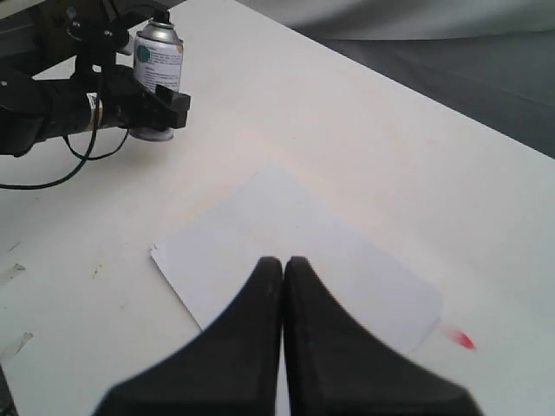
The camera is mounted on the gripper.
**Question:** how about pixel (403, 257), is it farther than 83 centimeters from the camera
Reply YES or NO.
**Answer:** NO.

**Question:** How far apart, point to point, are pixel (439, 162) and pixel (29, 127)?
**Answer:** 51.3 centimeters.

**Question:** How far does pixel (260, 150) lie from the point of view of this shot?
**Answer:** 68.1 centimeters.

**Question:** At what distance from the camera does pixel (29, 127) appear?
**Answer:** 43.1 centimeters.

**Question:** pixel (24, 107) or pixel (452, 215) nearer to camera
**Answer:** Pixel (24, 107).

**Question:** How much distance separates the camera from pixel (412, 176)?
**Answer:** 60.5 centimeters.

